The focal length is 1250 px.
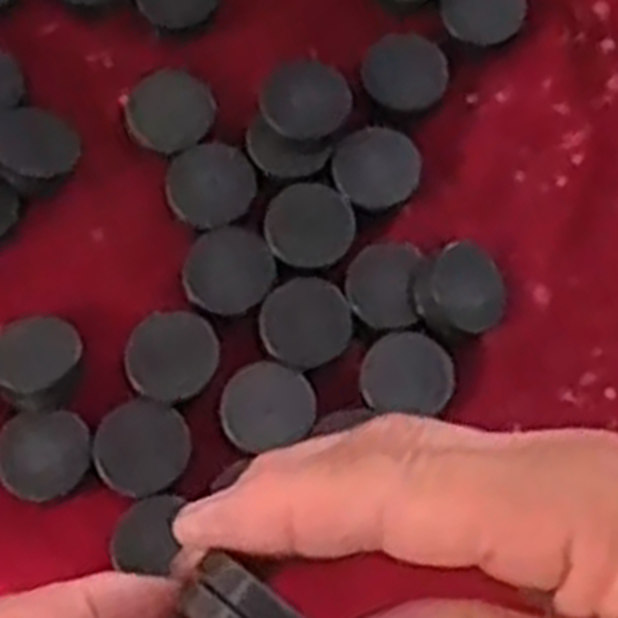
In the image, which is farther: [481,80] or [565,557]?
[481,80]

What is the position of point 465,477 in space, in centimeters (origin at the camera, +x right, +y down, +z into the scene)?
(2.9, 3.1, 23.1)

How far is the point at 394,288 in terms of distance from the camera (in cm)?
45.4

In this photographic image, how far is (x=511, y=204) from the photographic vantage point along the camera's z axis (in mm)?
468

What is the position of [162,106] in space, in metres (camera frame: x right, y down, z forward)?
(-0.055, -0.077, 0.471)

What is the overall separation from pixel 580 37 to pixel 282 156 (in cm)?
13.1

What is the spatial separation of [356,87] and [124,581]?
0.265 metres

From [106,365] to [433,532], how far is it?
0.239 m

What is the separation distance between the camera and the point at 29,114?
0.462m

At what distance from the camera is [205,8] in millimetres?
482

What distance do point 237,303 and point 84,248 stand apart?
0.062 m

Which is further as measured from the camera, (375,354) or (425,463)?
(375,354)

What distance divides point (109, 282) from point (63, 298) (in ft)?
0.058

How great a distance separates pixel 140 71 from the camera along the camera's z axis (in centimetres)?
48.1

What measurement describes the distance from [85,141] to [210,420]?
11.9 centimetres

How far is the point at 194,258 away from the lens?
45.7 cm

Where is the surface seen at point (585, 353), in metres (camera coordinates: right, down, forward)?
(0.101, 0.016, 0.455)

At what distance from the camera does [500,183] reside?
47.0 cm

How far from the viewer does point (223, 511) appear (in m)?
0.236

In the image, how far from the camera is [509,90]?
18.87 inches
